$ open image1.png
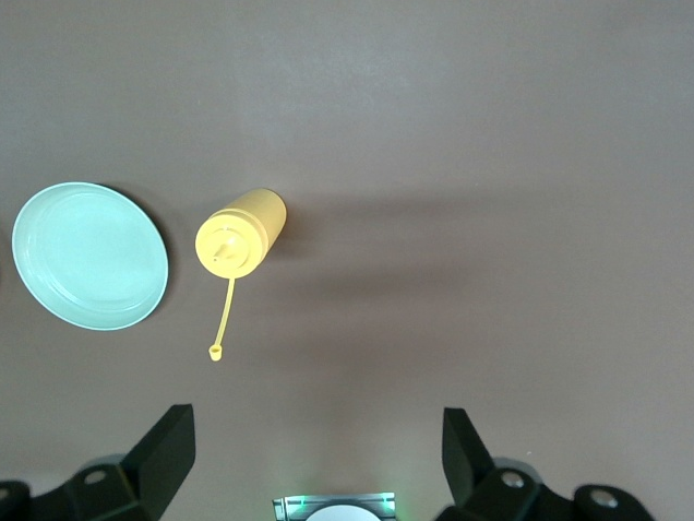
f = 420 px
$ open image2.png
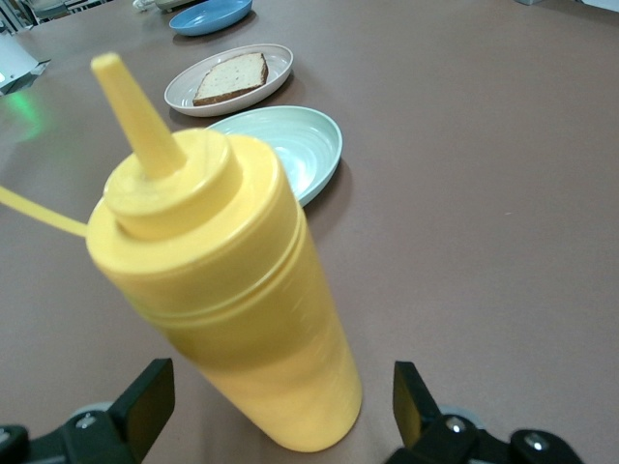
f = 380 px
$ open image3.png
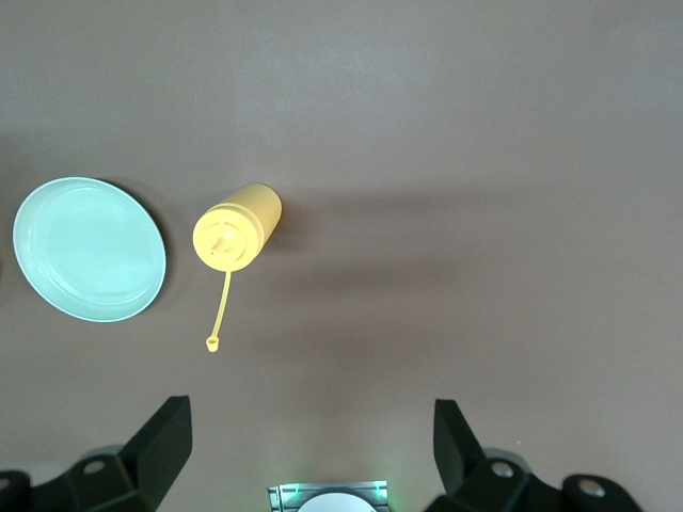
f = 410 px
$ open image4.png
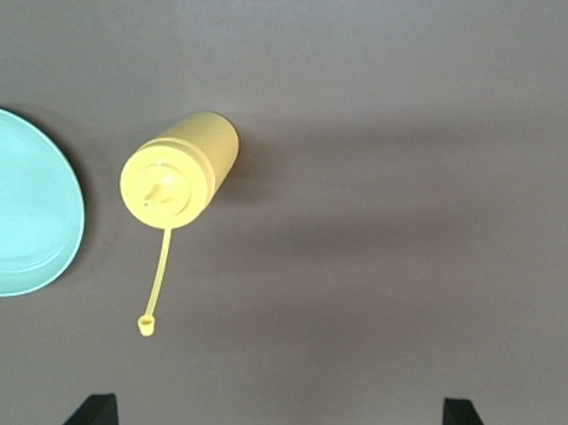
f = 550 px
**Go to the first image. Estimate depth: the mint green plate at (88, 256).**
562 mm or so.

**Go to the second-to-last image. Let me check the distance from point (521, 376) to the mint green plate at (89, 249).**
I get 644 mm.

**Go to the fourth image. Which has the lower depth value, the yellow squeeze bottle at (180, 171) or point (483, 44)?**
Pretty sure it's the yellow squeeze bottle at (180, 171).

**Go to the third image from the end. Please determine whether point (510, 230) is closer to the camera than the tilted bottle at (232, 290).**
No

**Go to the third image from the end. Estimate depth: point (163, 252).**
93 mm, roughly.

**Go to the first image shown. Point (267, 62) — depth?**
Somewhere near 491 mm.

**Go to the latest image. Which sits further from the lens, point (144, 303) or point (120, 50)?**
Point (144, 303), I'd say.

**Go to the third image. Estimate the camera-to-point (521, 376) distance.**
The camera is 615 mm from point (521, 376).

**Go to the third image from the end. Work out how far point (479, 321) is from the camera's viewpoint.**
Somewhere near 233 mm.

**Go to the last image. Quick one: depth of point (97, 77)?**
I'd estimate 539 mm.

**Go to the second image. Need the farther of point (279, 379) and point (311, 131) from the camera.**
The farther one is point (311, 131).

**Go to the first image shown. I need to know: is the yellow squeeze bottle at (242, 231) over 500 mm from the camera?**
No

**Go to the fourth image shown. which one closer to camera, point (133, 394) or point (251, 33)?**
That's point (251, 33).

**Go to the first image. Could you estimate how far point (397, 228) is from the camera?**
Close to 546 mm.

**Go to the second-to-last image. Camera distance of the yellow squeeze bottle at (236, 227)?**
Maybe 380 mm.

